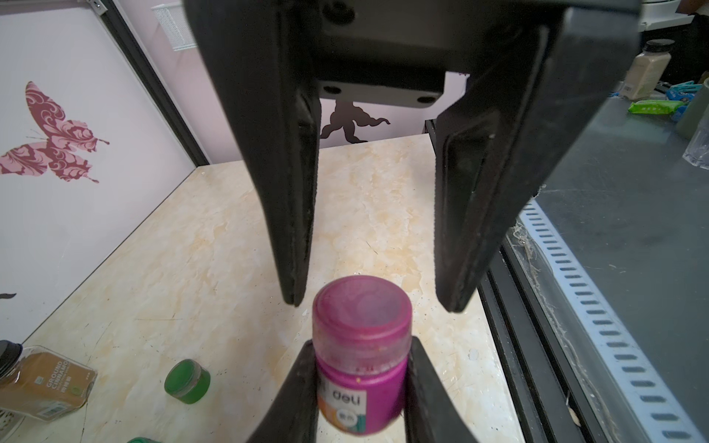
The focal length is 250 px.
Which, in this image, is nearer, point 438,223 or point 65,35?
point 438,223

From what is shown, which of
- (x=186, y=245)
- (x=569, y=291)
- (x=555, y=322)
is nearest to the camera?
(x=555, y=322)

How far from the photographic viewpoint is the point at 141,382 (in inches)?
12.43

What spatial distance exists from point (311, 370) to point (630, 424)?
1.009 ft

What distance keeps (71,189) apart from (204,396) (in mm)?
522

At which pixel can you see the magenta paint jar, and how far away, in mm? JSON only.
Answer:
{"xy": [361, 387], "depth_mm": 73}

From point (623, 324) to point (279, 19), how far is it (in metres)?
0.399

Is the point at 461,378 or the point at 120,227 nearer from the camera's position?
the point at 461,378

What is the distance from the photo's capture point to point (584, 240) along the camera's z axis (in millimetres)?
347

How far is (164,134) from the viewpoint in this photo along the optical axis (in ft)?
2.353

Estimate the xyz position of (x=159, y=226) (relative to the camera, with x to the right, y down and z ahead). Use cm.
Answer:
(-45.5, 3.2, 56.9)

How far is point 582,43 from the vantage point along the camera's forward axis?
52 mm

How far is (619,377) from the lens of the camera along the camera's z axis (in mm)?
234

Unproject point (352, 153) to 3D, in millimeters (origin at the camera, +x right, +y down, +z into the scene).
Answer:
(-12, -145, 656)

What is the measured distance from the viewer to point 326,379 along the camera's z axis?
0.077 metres

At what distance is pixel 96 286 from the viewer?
0.462 metres

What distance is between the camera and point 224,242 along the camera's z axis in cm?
48.4

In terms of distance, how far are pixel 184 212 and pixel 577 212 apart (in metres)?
0.788
